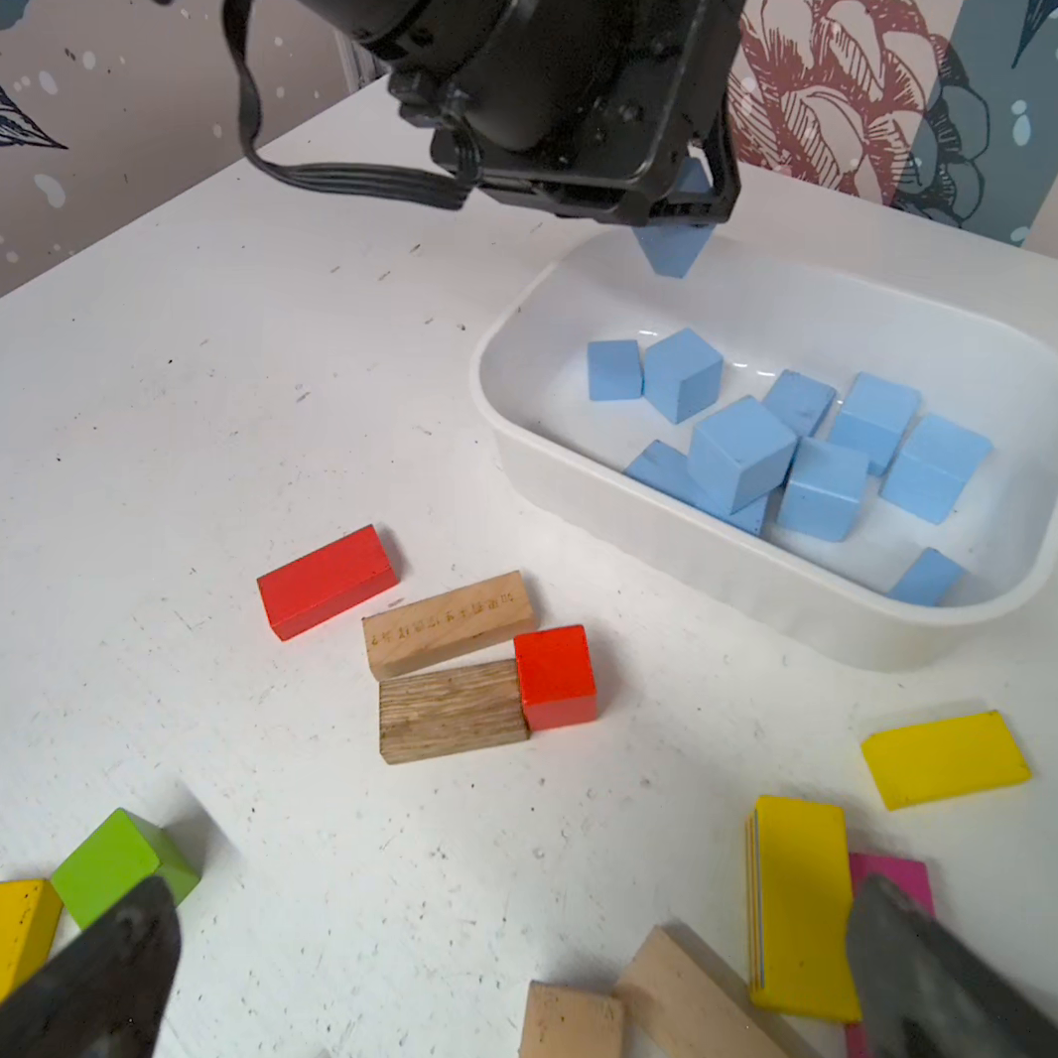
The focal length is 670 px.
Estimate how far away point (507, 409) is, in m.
0.353
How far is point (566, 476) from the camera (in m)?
0.293
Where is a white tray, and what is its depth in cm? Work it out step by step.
Location: (812, 322)
Edges: (721, 599), (825, 269)
Size in the image = √((825 - 721)² + (599 - 269)²) = 346 px
True size ≈ 16.8 cm
Distance = focal length × true size / size in the image = 670 × 16.8 / 346 = 32.5 cm
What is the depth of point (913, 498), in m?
0.315
